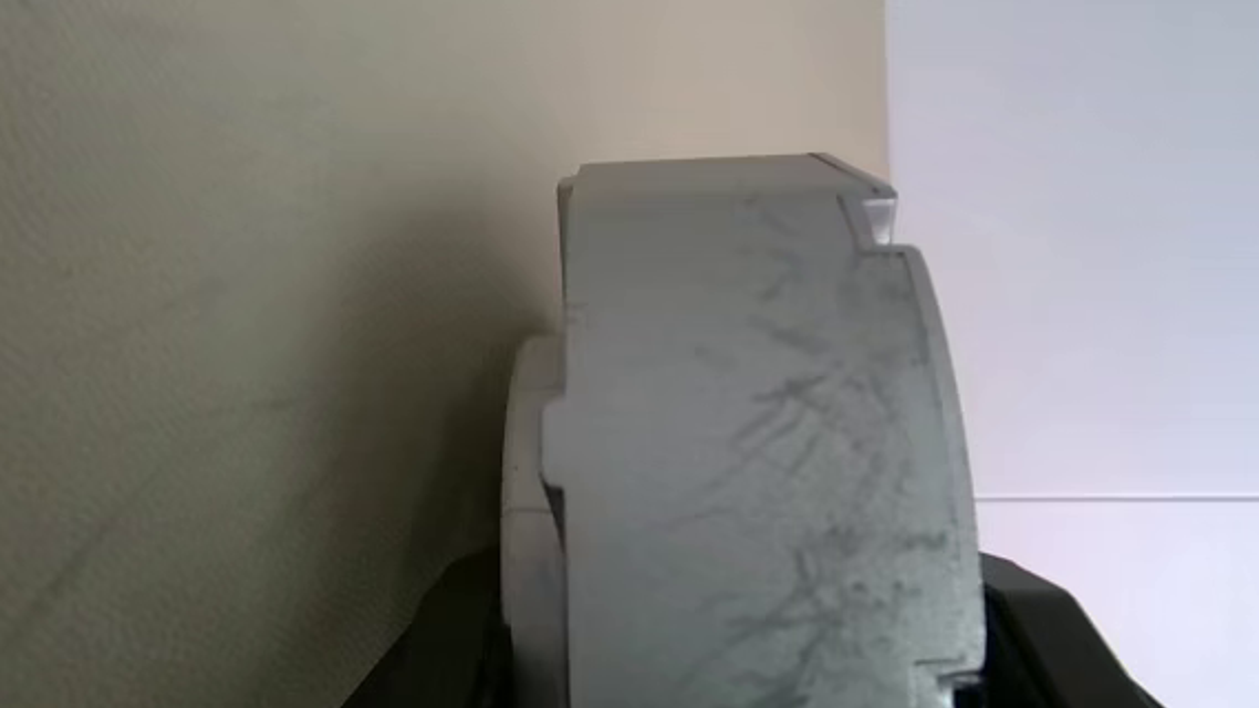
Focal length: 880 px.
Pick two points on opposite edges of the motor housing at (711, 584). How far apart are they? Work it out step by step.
Real size ≈ 3.8 cm
Edges: (503, 584), (981, 584)
Size in the image = 981 - 503 = 478 px
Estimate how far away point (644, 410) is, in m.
0.066
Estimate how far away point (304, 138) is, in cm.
9.3
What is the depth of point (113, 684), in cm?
7.4
